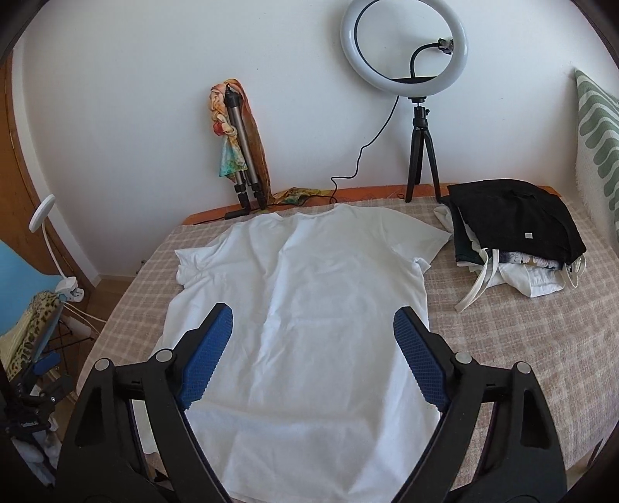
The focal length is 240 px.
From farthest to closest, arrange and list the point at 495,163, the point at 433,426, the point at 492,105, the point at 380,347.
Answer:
the point at 495,163
the point at 492,105
the point at 380,347
the point at 433,426

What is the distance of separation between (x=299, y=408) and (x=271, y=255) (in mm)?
263

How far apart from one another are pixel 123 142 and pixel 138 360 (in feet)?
2.325

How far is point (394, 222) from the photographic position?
0.427m

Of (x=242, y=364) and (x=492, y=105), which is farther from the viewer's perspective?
(x=492, y=105)

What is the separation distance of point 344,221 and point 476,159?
39.4cm

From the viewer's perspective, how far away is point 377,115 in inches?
18.30

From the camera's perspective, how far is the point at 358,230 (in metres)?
0.435

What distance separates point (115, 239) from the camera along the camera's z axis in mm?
905

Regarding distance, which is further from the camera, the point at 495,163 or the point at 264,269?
the point at 495,163

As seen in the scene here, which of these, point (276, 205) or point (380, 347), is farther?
point (276, 205)

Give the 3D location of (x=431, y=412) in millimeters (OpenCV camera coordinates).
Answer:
(123, 172, 174)

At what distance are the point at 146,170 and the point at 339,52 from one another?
683 mm

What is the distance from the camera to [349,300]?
314 mm

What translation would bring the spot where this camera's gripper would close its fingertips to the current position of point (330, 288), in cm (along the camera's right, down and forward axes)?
(2.8, 2.8, 21.0)

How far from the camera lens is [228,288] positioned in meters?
0.380

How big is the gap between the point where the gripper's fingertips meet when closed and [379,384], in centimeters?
15.4

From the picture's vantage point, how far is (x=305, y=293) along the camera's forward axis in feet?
1.115

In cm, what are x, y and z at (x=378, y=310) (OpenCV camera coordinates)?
(8.7, 8.6, 29.1)

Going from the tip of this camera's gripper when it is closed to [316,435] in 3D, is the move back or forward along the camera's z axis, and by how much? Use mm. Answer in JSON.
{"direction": "forward", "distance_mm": 50}

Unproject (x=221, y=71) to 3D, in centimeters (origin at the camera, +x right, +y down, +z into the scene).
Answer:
(-21.6, -41.6, 43.2)

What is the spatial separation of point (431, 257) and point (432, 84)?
12.64 inches

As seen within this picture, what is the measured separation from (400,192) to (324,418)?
1.623 ft

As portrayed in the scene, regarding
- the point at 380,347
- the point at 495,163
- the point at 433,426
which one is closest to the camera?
the point at 433,426

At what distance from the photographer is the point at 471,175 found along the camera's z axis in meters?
0.501

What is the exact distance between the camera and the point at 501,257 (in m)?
0.249

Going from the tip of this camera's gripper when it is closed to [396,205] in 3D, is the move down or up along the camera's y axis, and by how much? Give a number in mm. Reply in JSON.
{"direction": "up", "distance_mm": 119}
